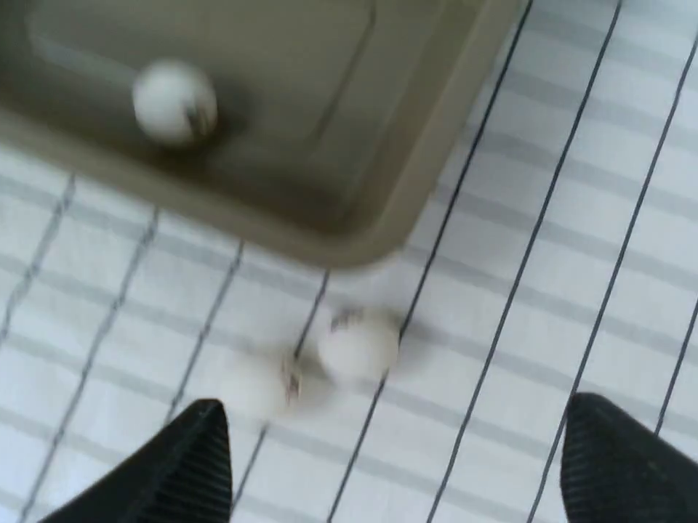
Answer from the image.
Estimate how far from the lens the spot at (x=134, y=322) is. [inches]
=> about 13.7in
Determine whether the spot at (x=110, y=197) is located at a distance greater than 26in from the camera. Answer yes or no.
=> no
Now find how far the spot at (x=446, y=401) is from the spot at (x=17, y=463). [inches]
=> about 8.7in
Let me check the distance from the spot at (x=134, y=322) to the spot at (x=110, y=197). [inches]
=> about 2.7in
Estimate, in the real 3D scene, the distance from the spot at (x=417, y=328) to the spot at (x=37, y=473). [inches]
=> about 8.1in
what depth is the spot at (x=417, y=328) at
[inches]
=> about 13.9in
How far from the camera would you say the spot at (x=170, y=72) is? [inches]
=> about 13.7in
